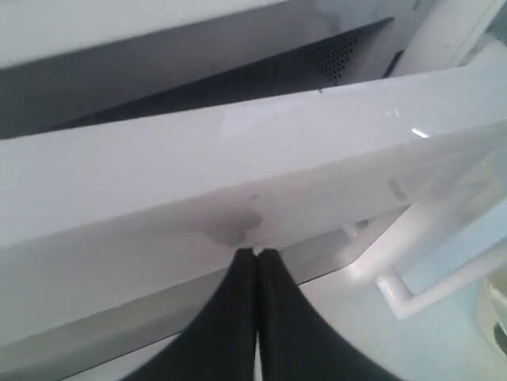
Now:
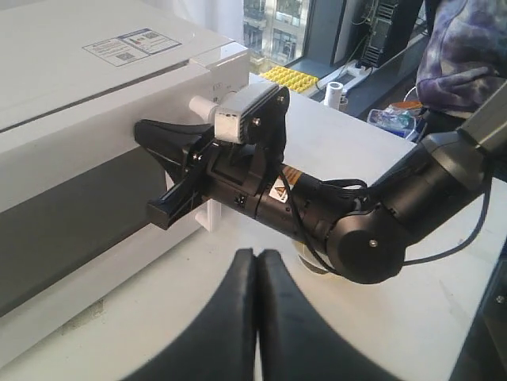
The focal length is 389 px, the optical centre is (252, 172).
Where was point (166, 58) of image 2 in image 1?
out of view
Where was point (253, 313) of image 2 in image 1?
on the gripper
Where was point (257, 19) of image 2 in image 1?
out of view
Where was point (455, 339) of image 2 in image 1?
out of view
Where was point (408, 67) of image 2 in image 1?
out of view
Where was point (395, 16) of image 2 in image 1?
out of view
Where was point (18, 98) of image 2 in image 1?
out of view
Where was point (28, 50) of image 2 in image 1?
out of view
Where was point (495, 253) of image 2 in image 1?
out of view
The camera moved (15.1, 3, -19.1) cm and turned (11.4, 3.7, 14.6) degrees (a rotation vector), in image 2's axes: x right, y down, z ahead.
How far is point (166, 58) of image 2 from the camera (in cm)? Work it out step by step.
Match in image 1: out of view, so can't triangulate
Estimated depth ≈ 42.9 cm
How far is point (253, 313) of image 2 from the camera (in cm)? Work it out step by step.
Match in image 1: it moves with the camera, so can't triangulate
Estimated depth ≈ 8.5 cm
